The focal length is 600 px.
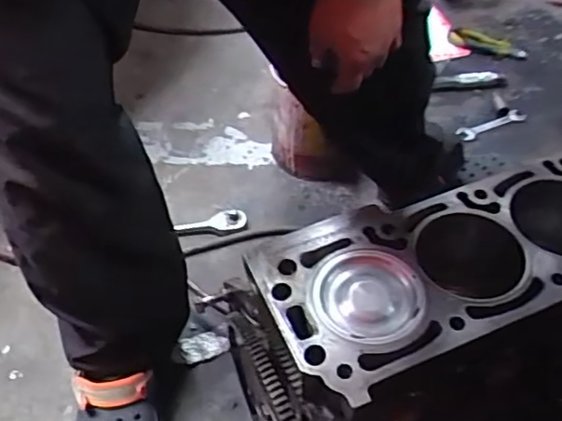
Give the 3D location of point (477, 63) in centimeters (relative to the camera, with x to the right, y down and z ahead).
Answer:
(42.5, -31.7, 129.8)

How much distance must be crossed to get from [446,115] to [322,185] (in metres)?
0.322

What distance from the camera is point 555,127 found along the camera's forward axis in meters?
1.173

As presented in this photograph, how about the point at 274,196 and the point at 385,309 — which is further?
the point at 274,196

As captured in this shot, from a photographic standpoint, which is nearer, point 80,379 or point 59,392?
point 80,379

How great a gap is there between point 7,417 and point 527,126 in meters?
1.054

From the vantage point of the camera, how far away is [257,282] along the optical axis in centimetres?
48.2

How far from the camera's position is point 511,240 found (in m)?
0.494

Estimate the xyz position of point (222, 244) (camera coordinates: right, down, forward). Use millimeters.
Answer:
(-101, 58, 1033)

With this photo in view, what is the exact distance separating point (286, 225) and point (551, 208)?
20.37 inches

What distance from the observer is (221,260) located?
1017 millimetres

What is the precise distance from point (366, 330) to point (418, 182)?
0.568 m

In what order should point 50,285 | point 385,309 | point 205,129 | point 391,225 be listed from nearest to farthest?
point 385,309
point 391,225
point 50,285
point 205,129

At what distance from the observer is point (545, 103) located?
4.121 ft

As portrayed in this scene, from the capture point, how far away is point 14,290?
0.981m

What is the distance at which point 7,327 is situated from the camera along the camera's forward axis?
3.102 feet

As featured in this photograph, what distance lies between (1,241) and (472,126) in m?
0.912

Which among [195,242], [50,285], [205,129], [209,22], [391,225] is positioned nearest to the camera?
[391,225]

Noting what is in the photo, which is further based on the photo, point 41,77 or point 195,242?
point 195,242

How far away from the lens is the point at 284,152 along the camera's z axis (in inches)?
43.91

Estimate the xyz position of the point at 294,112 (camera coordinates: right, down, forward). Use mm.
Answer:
(22, -164, 1002)

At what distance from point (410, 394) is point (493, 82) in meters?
0.971

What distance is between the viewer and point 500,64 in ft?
4.247
